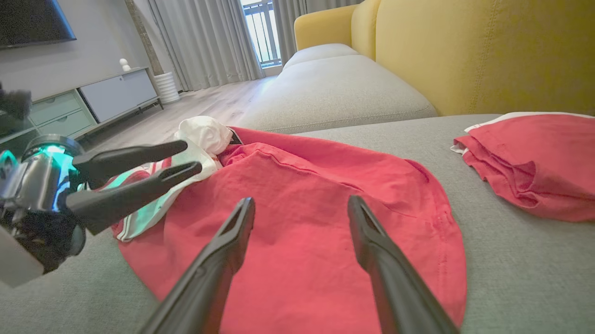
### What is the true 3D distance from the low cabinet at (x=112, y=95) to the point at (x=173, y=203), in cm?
262.8 cm

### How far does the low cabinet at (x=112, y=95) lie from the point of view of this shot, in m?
2.097 m

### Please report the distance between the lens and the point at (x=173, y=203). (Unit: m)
0.222 m

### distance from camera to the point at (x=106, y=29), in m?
2.410 m

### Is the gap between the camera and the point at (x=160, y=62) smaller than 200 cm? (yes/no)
no

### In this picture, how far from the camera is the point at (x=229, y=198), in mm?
209 mm

